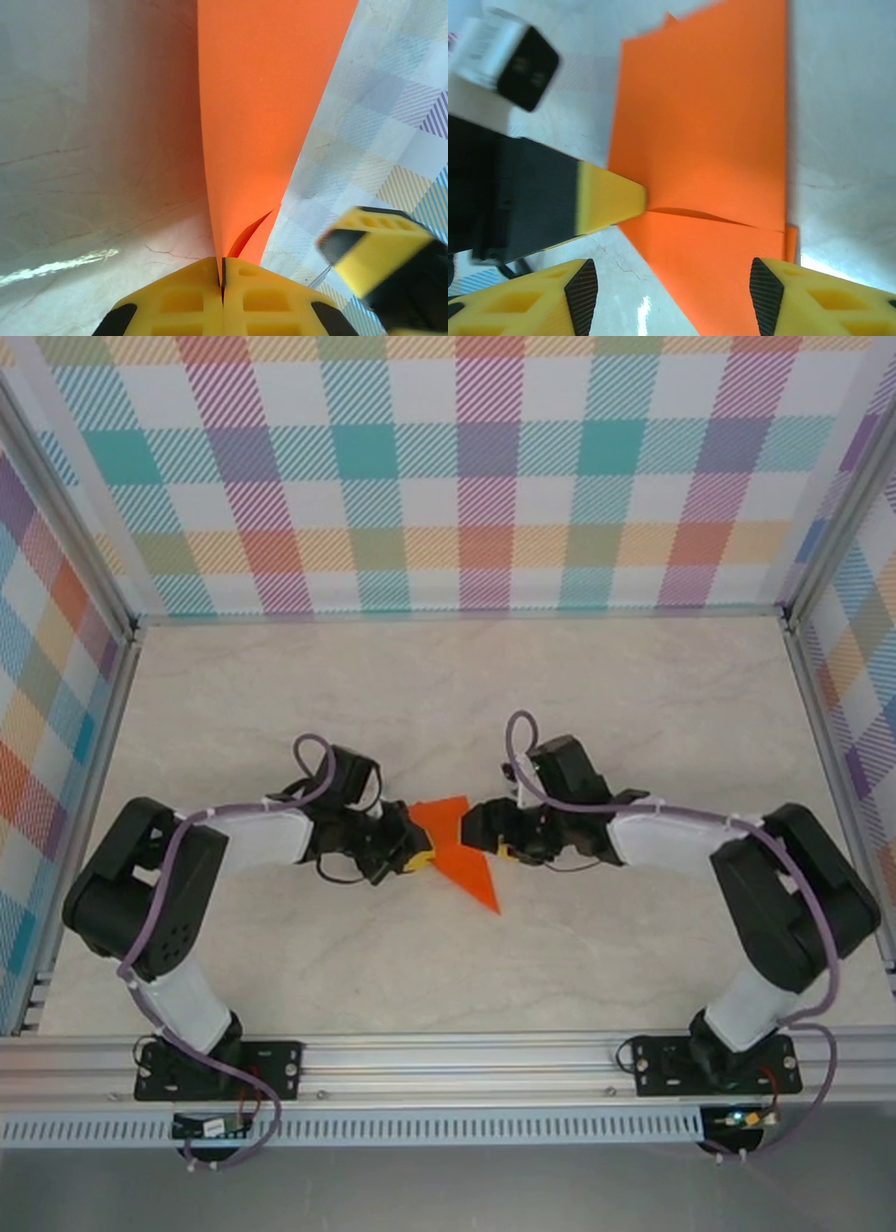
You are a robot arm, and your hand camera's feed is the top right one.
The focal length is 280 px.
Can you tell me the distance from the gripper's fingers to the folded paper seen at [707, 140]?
The folded paper seen at [707, 140] sits 6.9 centimetres from the gripper's fingertips.
